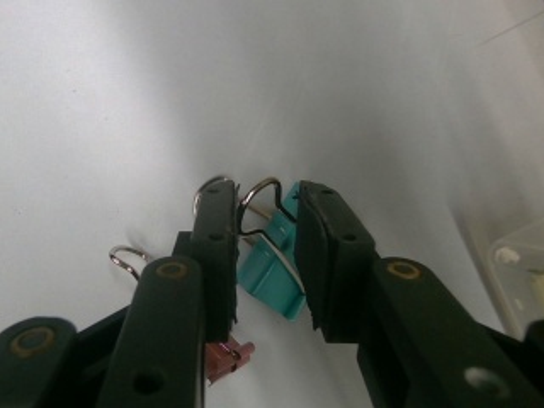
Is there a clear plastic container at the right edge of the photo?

Yes, part of a clear container shows at the right edge.

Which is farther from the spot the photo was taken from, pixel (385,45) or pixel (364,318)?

pixel (385,45)

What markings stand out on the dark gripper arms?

The gripper arms have brass-coloured rings around round holes or pins.

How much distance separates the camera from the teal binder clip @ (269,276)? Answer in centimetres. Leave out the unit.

11.2

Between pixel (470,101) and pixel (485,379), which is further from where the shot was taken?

pixel (470,101)

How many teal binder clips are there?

Just one.

